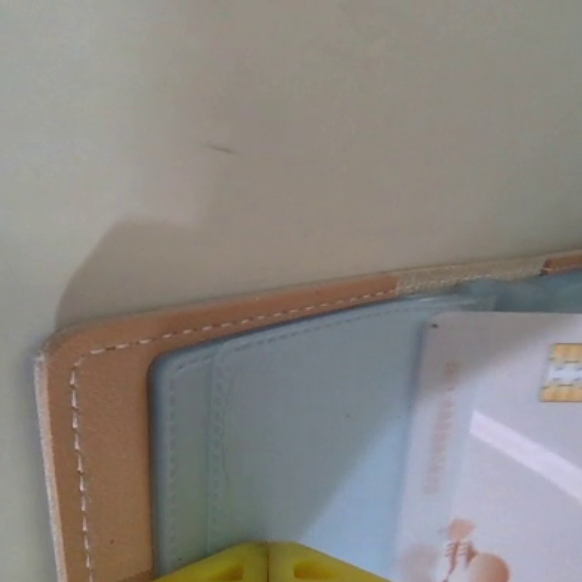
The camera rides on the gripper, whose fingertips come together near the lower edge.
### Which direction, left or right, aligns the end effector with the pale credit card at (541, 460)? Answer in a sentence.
Measured against the claw, the pale credit card at (541, 460) lies right.

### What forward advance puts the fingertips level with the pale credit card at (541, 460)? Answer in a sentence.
The gripper's remaining advance to be level with the pale credit card at (541, 460) is 0.9 in.

